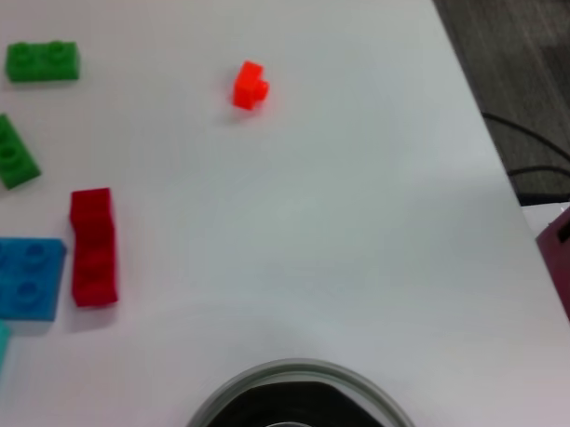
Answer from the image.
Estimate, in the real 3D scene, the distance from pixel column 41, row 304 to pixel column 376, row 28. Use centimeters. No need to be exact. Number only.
22
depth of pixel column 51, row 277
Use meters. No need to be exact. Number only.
0.22
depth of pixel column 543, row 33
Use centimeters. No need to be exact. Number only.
138
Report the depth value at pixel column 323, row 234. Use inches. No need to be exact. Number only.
10
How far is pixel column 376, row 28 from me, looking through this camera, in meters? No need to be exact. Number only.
0.31
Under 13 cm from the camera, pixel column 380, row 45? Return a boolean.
false
